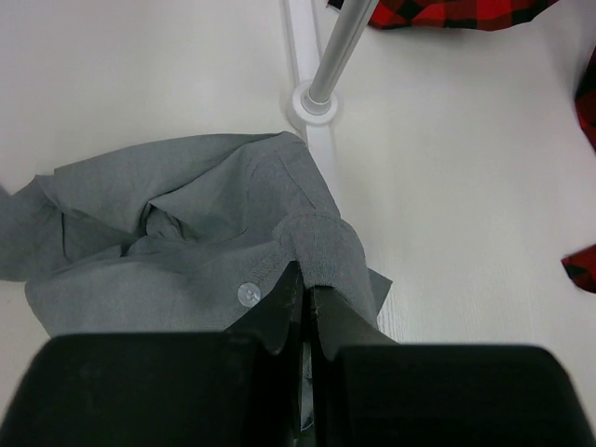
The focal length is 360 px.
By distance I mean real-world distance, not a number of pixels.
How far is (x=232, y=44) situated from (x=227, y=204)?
0.243 m

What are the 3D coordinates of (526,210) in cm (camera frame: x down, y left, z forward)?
(-1.7, -29.1, 46.9)

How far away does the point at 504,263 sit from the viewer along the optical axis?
452 millimetres

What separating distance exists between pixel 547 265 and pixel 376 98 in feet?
1.001

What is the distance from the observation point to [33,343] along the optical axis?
36.3 centimetres

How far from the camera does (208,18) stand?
452mm

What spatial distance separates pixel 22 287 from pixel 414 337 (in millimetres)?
426

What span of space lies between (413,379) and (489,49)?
23.39 inches

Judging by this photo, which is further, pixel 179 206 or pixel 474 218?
pixel 474 218

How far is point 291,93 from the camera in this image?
425 millimetres

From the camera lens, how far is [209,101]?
0.433 meters

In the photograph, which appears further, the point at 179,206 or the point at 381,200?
the point at 381,200

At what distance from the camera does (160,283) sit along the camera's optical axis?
30.1 centimetres

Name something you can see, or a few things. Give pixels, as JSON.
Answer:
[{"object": "red-and-black plaid shirt", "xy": [446, 10]}]

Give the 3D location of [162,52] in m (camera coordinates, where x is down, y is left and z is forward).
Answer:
(-0.207, 0.169, 0.435)

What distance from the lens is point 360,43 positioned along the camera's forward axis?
477mm

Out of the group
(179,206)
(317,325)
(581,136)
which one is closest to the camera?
(317,325)

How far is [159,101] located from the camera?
0.424m
